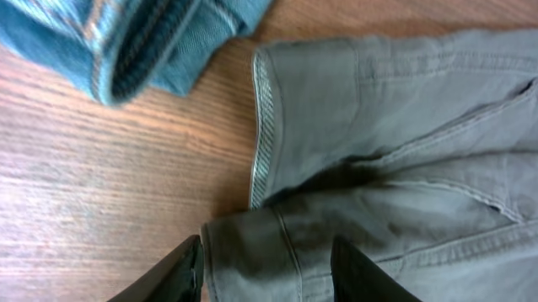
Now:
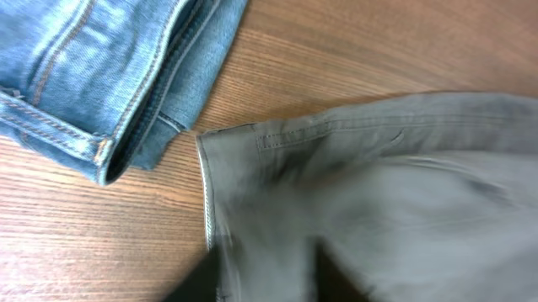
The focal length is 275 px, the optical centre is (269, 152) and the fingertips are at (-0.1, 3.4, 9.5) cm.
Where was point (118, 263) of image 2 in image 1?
[132, 226]
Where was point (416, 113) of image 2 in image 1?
out of view
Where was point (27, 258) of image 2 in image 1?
[3, 211]
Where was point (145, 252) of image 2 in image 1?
[169, 214]
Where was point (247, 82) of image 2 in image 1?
out of view
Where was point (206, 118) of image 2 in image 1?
[272, 21]
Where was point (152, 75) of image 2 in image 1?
out of view
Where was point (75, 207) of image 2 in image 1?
[69, 143]
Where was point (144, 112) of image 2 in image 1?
out of view
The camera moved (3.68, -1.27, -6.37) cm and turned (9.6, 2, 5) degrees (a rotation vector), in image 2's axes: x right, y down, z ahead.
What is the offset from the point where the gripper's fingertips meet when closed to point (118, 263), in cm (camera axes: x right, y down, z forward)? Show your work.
Same point in image 1: (132, 226)
Lens distortion: small
Corrected for the turn = (132, 226) rotated by (-9.6, -2, -5) degrees = (120, 294)
Parallax in y = 294 - 263 = 31 px
Pixels from centre = 294 - 152 = 142 px
Depth = (focal length * move down - pixels from centre * move ahead) / parallax = (275 * (-1.27) - 142 * (-6.37)) / 31 = (-349.25 - (-904.54)) / 31 = 555.29 / 31 = 17.9 cm
Right of the camera ≈ -10.0 cm
Down from the camera ≈ 7.4 cm
From the fingertips = (right, down, depth) - fingertips = (-10.0, 7.4, 17.9) - (-0.1, 3.4, 9.5) = (-9.9, 4.0, 8.4) cm
Would the fingertips close on that exact spot? no
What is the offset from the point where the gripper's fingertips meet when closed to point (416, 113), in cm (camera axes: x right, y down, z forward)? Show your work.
Same point in image 1: out of view, so can't triangulate
Depth by eye ≈ 25.0 cm
Right of the camera = (x - centre x) * depth / focal length = (416 - 269) * 25.0 / 275 = 13.4 cm
Down from the camera = (y - centre y) * depth / focal length = (113 - 152) * 25.0 / 275 = -3.5 cm
From the fingertips = (right, down, depth) - fingertips = (13.4, -3.5, 25.0) - (-0.1, 3.4, 9.5) = (13.5, -6.9, 15.5) cm
Would the fingertips close on that exact spot? no
